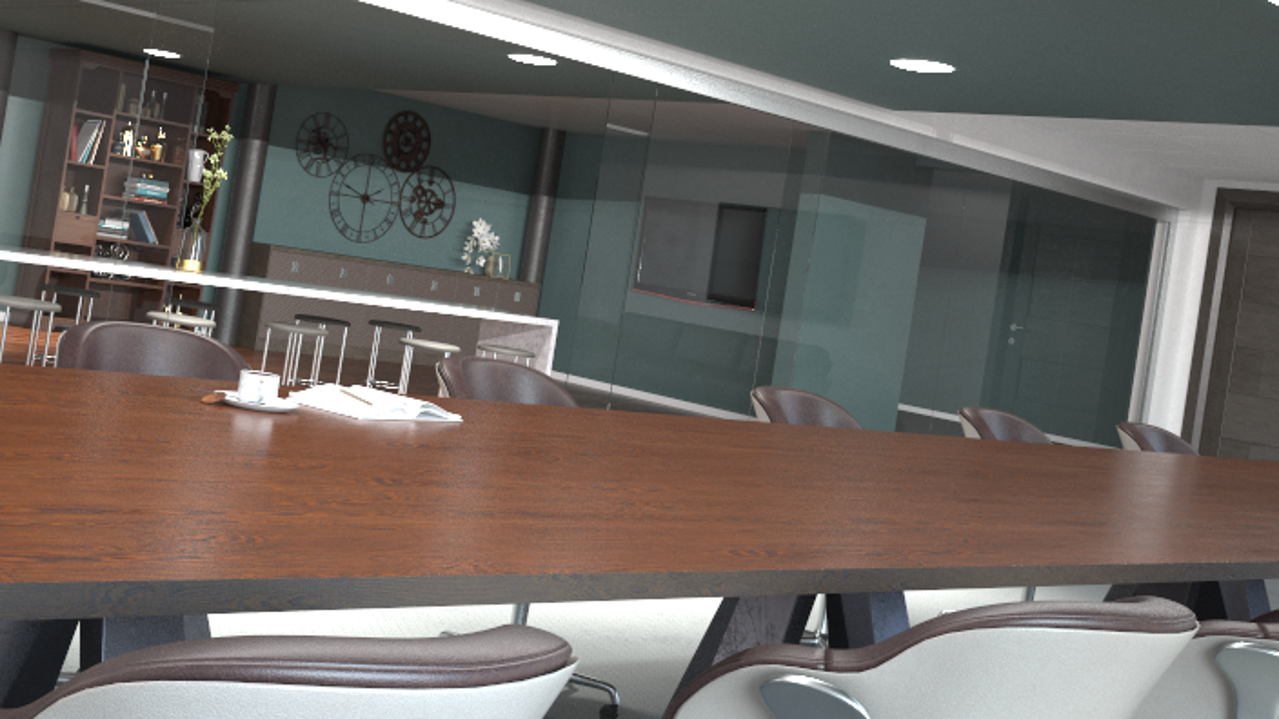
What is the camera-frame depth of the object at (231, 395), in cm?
264.1
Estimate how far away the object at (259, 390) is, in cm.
267.0
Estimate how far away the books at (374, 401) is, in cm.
289.3
